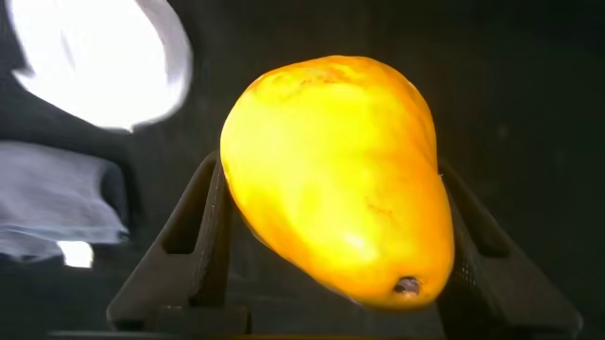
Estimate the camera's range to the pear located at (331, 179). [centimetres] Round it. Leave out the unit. 7
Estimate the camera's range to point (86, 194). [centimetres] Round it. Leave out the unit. 26
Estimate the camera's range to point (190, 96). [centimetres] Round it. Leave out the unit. 23
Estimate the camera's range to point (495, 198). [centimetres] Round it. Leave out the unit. 23
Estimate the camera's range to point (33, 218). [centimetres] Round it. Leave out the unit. 28
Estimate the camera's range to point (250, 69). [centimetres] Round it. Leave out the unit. 22
